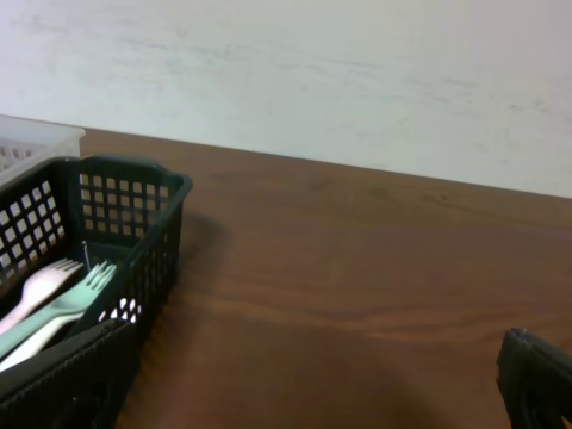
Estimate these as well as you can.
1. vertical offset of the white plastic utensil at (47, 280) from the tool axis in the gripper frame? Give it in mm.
107 millimeters down
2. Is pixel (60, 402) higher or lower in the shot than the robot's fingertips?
lower
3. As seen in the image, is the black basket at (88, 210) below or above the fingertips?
above
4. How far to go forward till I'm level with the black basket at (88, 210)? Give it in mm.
252 millimeters
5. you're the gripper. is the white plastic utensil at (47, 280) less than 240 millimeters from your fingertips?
no
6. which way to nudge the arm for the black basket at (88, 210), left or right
left
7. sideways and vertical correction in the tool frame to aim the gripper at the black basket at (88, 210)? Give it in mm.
211 millimeters left, 75 millimeters down
